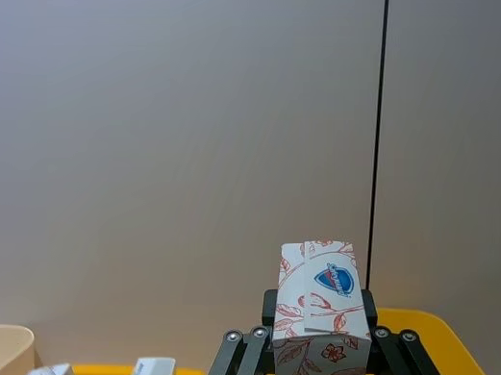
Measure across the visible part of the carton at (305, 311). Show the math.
Physical span: about 3.5 cm
Edge pixels: (274, 313), (364, 309)
Apparent span = sqrt((364 - 274)^2 + (313 - 309)^2) = 90 px
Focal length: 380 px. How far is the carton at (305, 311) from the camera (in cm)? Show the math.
Depth = focal length * physical span / apparent span = 380 * 3.5 / 90 = 14.8 cm
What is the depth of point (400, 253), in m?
0.434
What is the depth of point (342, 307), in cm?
14.6
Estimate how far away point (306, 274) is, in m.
0.158
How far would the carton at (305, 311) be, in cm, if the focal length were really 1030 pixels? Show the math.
Depth = focal length * physical span / apparent span = 1030 * 3.5 / 90 = 40.1 cm
